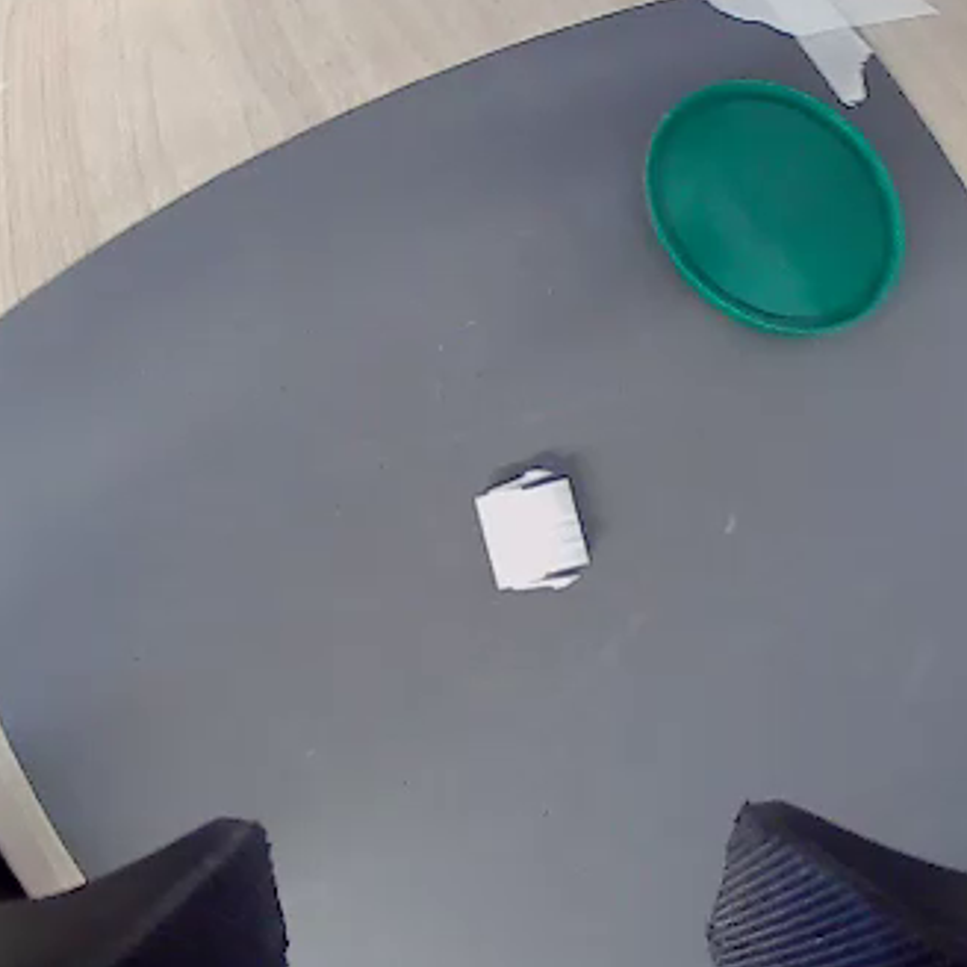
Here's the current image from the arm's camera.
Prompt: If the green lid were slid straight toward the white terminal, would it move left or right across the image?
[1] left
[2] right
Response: [1]

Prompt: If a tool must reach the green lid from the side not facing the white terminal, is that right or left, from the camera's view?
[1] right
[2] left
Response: [1]

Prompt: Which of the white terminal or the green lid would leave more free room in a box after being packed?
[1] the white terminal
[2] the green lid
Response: [1]

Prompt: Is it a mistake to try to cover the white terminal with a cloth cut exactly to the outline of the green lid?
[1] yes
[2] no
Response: [2]

